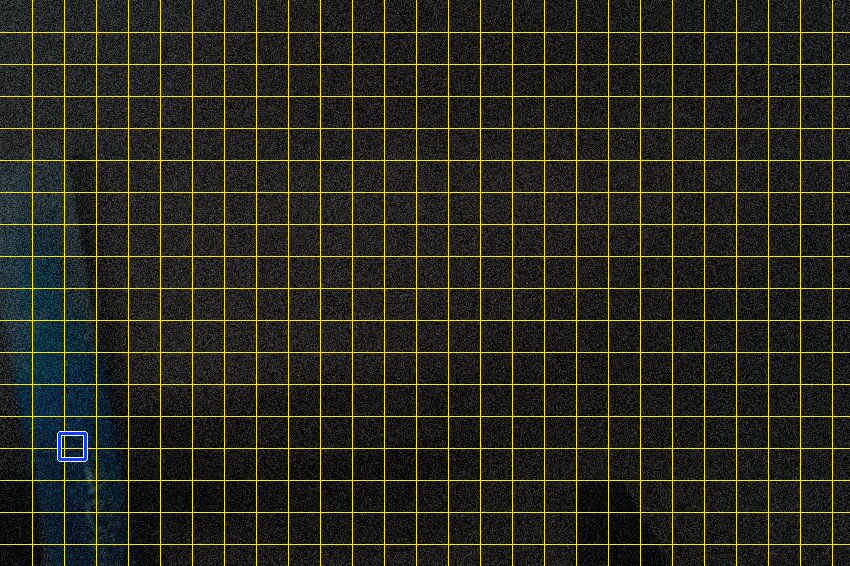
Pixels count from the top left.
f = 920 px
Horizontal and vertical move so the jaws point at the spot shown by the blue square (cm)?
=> left: 4.3, then up: 1.0
